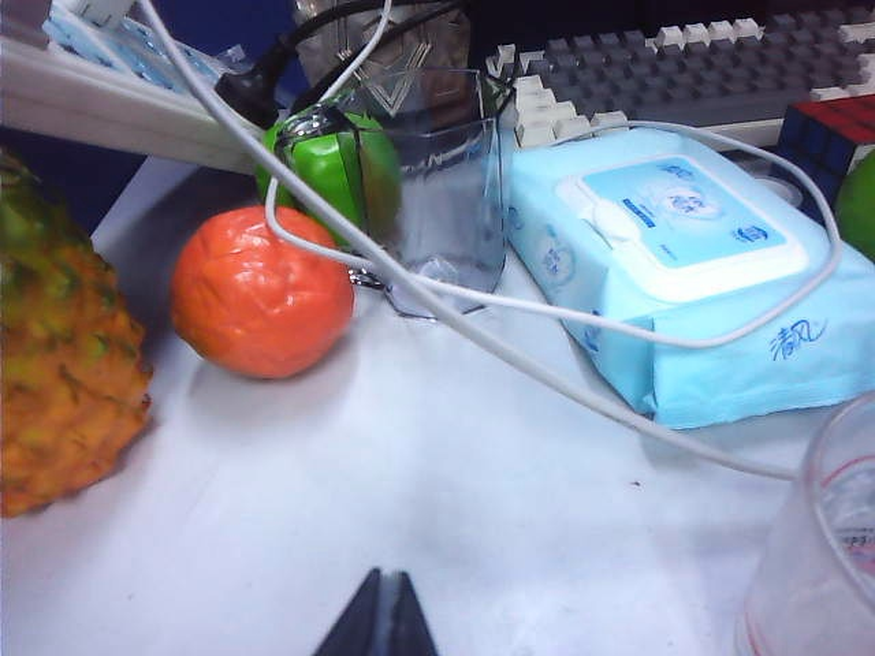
How far ahead of the fingertips, in the direction they point, is the wipes pack at (684, 274)? Roughly is fine.
Answer: About 18 cm along the axis.
For alignment with the wipes pack at (684, 274), would you move the gripper left or right?
Answer: Right, as far as I can tell.
